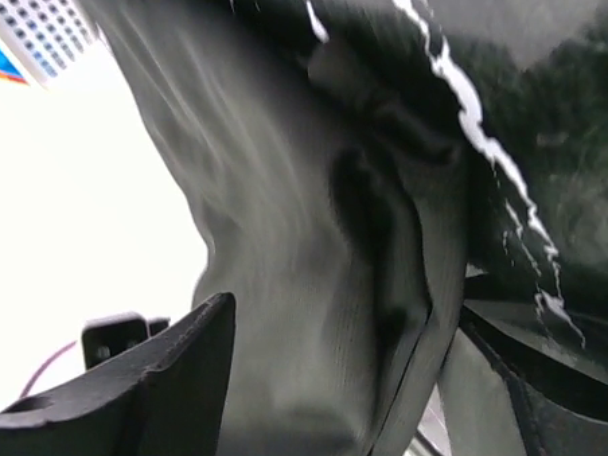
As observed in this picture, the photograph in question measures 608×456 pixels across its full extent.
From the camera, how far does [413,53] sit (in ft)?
0.276

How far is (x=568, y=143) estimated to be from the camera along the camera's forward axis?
6.6 centimetres

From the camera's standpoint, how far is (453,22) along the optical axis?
7.1 cm

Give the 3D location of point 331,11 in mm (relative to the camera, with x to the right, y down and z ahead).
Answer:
(5, -41, 100)

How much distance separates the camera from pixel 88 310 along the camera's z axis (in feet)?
2.754

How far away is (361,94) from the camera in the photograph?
4.02 inches

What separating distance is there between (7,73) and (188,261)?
412 millimetres

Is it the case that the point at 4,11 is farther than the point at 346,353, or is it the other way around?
the point at 4,11

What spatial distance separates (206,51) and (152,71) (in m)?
0.068

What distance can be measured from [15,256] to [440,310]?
80.8cm

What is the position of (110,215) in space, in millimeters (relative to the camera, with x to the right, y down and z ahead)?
(-289, -18, 810)

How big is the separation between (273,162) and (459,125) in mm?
56

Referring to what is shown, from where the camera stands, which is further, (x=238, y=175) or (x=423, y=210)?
(x=238, y=175)

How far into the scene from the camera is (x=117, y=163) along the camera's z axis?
2.594 ft

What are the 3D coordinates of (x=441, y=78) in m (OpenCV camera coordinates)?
(0.022, -0.023, 0.081)

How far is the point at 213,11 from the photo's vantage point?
0.151 meters

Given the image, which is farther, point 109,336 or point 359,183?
point 109,336

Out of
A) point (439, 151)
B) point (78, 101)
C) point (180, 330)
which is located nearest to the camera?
point (439, 151)

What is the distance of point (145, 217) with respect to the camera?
2.720ft

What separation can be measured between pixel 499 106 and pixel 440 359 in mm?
57

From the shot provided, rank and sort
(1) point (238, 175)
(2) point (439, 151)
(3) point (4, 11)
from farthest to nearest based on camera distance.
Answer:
1. (3) point (4, 11)
2. (1) point (238, 175)
3. (2) point (439, 151)

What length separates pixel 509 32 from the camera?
0.063 meters

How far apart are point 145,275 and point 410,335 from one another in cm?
80.2
